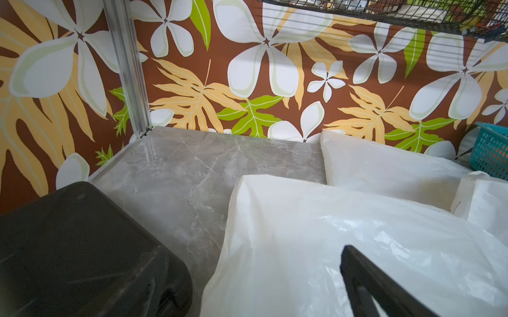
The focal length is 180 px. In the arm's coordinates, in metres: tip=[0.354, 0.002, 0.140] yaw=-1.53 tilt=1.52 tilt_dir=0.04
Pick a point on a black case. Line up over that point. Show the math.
Black case: pixel (82, 247)
Going straight down, the gripper lands: below the picture
Offset right in the picture: about -0.140 m
Offset up in the picture: about 0.039 m
Picture right, in the arm's axes = (cos(yaw), sin(yaw)) = (cos(-1.53), sin(-1.53)) = (0.041, -0.999)
Picture up, in the arm's axes = (-sin(yaw), cos(yaw)) = (0.999, 0.041)
Move = offset right * picture right + offset up * picture up = -0.140 * (0.041, -0.999) + 0.039 * (0.999, 0.041) = (0.033, 0.141) m
Target = tip + move = (0.354, 0.002) + (0.033, 0.141) = (0.387, 0.143) m
Distance to move = sqrt(0.033^2 + 0.141^2) = 0.145 m
Lined up to begin with (within 0.02 m)? 0.145 >= 0.02, so no
